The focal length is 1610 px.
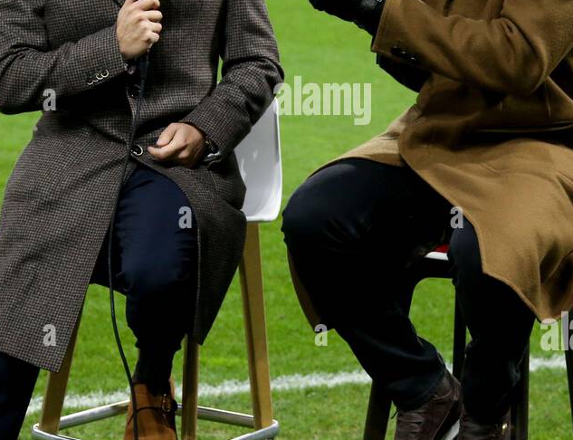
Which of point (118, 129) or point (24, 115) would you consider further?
point (24, 115)

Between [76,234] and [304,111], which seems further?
[304,111]

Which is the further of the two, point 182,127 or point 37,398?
point 37,398

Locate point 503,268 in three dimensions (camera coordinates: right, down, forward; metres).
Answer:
(0.44, 0.10, 3.25)

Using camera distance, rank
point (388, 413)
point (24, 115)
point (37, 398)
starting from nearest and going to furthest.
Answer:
point (388, 413) → point (37, 398) → point (24, 115)

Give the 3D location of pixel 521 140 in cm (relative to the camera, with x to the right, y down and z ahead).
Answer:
(53, -18, 358)

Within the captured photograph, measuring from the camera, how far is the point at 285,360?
5.37 m

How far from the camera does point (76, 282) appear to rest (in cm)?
362

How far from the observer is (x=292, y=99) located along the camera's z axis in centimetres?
1013

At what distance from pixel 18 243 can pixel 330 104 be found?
662 centimetres

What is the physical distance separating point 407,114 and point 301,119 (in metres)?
5.76

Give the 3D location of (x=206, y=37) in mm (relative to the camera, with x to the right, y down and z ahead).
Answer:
(-193, -442, 3885)

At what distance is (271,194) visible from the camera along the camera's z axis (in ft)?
12.8

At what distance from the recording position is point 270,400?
154 inches

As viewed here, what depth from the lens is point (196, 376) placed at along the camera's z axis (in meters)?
3.82

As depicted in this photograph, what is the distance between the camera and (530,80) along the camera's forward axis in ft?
11.2

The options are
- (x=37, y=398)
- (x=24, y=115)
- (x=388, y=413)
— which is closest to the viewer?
(x=388, y=413)

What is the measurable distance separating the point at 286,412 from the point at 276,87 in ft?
4.47

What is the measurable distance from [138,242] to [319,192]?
0.43 m

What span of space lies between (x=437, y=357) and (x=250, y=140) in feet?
2.44

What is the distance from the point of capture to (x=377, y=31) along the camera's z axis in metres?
3.52

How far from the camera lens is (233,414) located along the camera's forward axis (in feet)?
13.2

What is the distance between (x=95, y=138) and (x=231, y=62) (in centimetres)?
39
